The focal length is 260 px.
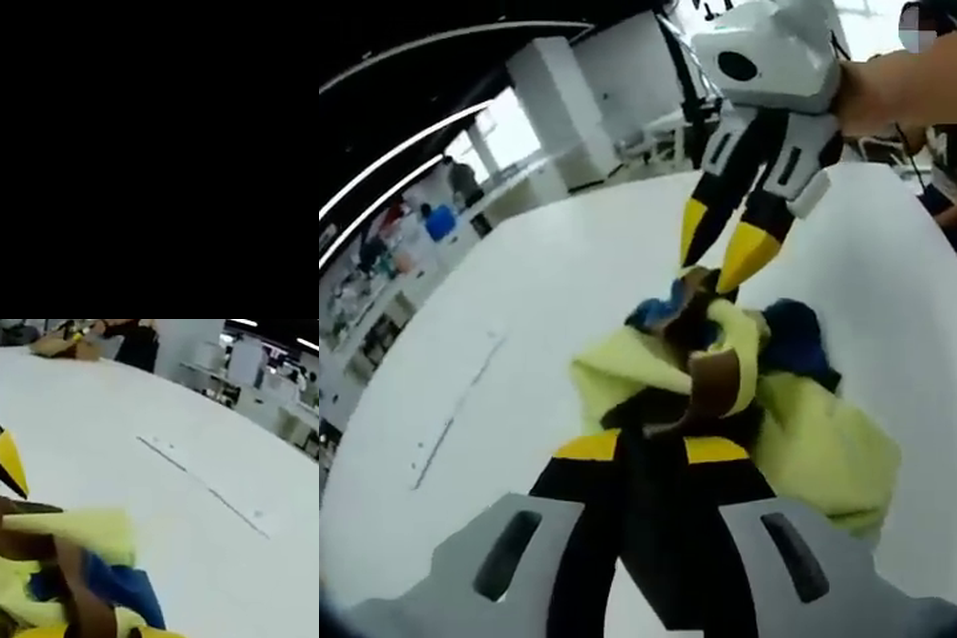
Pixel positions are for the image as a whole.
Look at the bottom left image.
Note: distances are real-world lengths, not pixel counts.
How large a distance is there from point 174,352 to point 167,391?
207.7cm

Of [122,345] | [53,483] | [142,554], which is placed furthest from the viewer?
[122,345]

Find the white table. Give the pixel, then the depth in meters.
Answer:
(281, 558), 0.318 meters

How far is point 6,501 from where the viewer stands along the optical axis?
14.4cm

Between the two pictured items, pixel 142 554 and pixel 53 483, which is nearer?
pixel 142 554

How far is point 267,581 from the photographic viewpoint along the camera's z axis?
275 mm

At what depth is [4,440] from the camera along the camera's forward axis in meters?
0.15

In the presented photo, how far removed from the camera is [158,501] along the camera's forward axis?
1.112 ft

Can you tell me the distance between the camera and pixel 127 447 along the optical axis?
0.44m

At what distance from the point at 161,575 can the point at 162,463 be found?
22.5 centimetres

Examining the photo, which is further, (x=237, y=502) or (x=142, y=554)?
(x=237, y=502)

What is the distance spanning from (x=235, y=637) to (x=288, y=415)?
2521 mm

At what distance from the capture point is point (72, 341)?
3.749ft

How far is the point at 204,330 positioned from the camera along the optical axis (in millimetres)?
2829

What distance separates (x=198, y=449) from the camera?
52.8 cm

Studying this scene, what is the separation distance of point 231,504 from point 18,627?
33.1 cm

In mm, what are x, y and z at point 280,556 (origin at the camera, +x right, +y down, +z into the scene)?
(169, 99, 320)

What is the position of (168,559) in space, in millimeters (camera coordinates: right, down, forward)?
(11, 82, 260)
